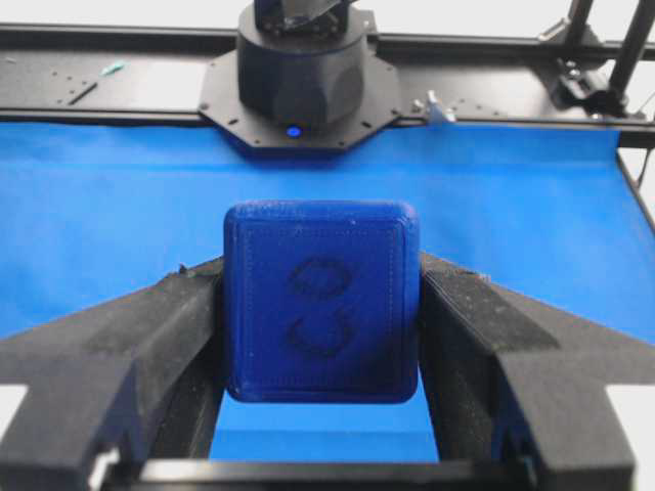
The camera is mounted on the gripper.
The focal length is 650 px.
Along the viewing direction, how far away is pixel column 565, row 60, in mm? 757mm
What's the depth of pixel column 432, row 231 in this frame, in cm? 55.4cm
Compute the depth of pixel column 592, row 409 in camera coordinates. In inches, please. 3.4in
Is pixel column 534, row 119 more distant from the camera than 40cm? Yep
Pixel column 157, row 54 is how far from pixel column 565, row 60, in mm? 472mm
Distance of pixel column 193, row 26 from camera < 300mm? Nope
